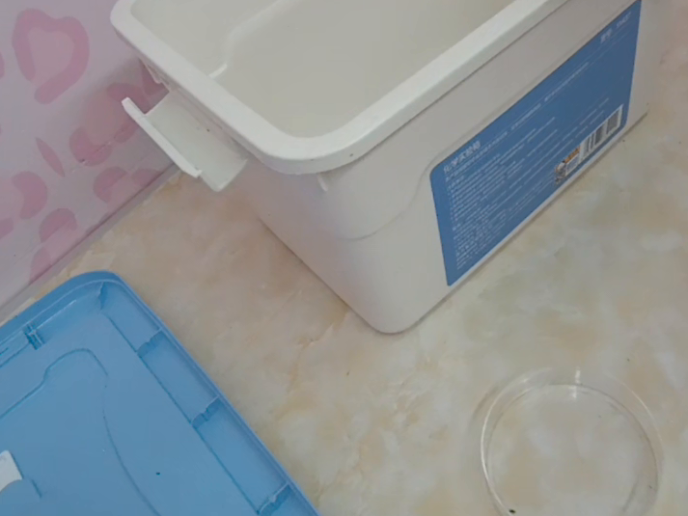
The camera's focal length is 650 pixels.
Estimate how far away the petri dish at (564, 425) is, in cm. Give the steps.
Physical size ≈ 9.2 cm
Edge pixels: (481, 461), (660, 461)
Size in pixels = 660 - 481 = 179 px
Depth = focal length × physical size / size in pixels = 650 × 9.2 / 179 = 33.4 cm
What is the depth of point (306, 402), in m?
0.394
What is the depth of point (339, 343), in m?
0.417
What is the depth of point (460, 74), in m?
0.295
